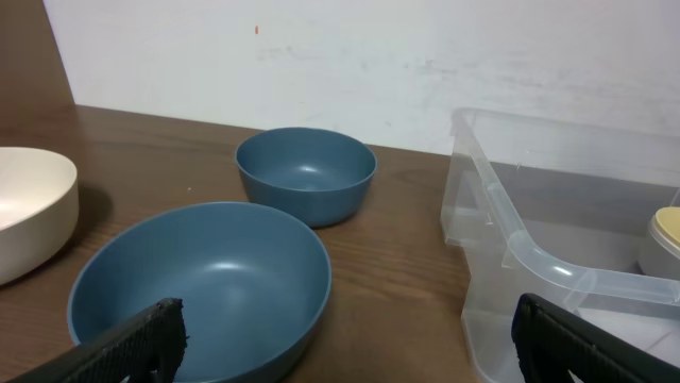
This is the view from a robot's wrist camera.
### If you want to line up with the white bowl @ <38, 173>, is it a left or a right move?
Horizontally, the white bowl @ <38, 173> is offset from the gripper to the left.

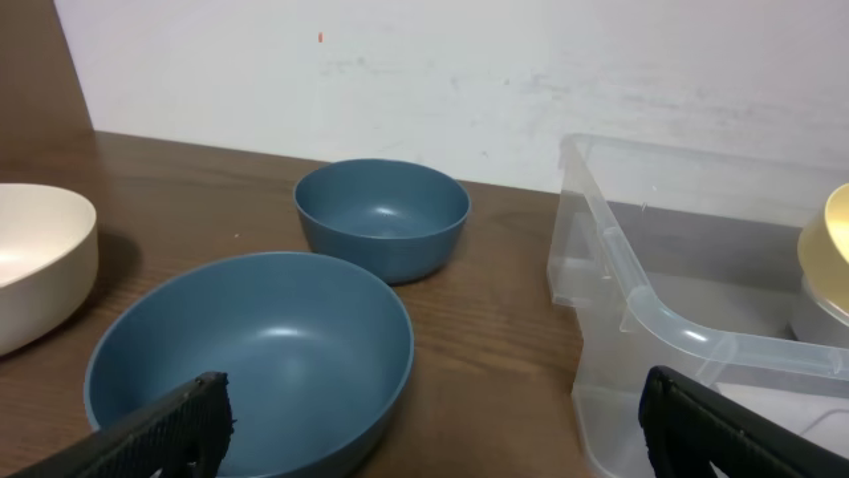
### If you want to line up with the yellow bowl @ <824, 238>, is it a left or a right move?
Horizontally, the yellow bowl @ <824, 238> is offset from the gripper to the right.

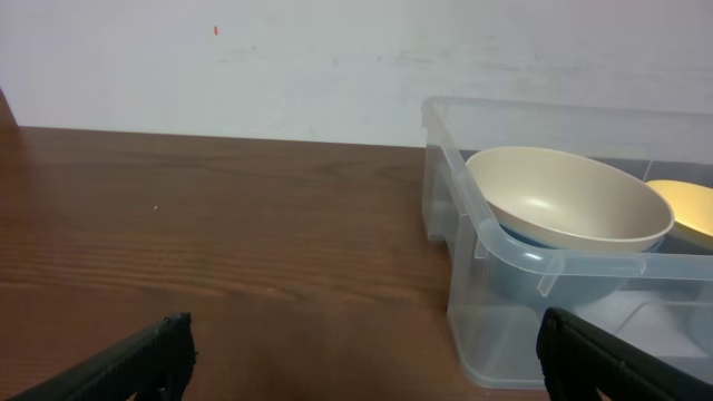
### If you want to line up with the white bowl @ <563, 198>, is it a left or a right move?
Horizontally, the white bowl @ <563, 198> is offset from the gripper to the right.

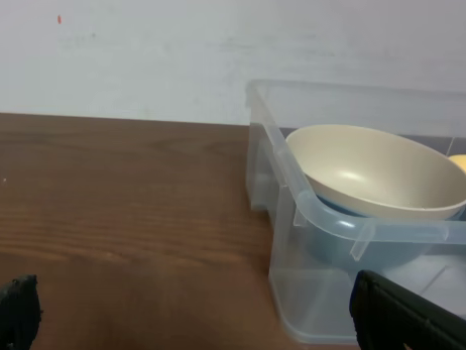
### If you want to line up with the white bowl @ <375, 172>, is it a left or a right move?
Horizontally, the white bowl @ <375, 172> is offset from the gripper to the right.

